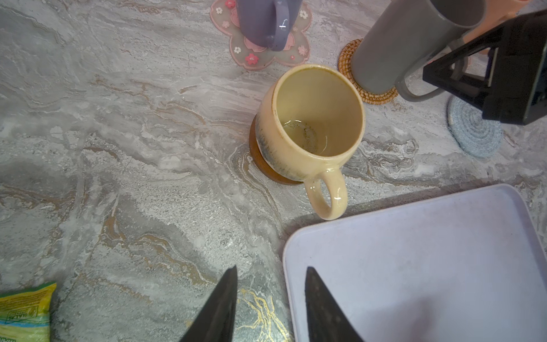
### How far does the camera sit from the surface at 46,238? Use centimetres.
19.2 cm

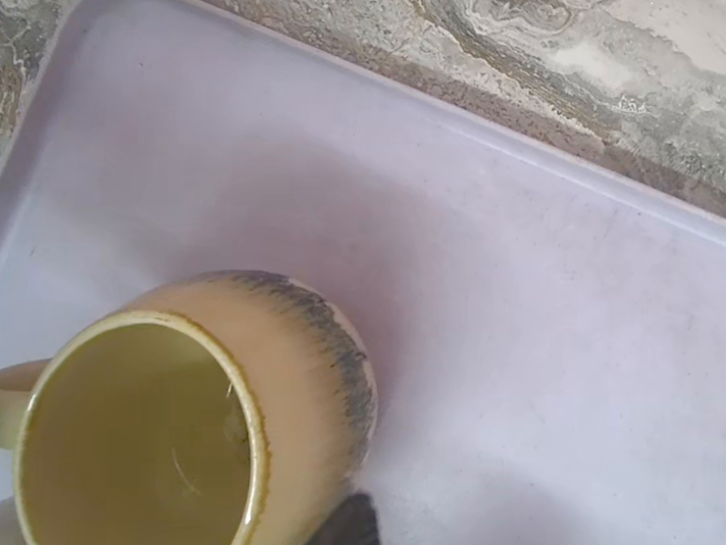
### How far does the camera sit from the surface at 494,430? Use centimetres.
28.6 cm

